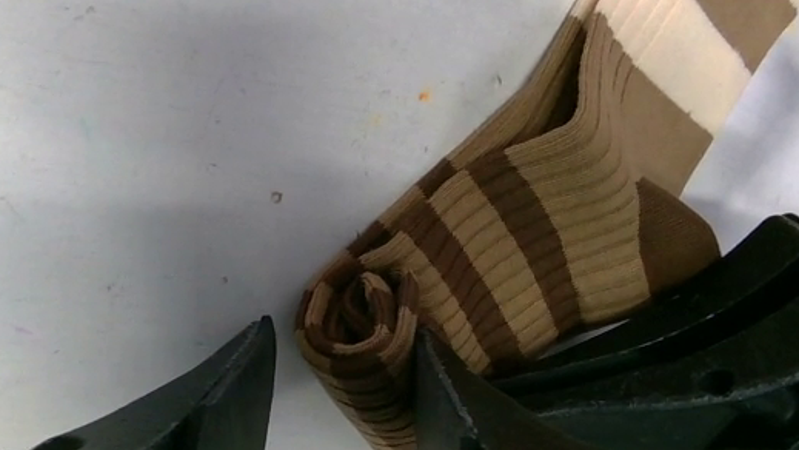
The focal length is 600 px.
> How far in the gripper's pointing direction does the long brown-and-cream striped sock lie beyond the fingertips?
About 3.3 cm
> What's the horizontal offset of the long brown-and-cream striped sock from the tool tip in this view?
Right 5.6 cm
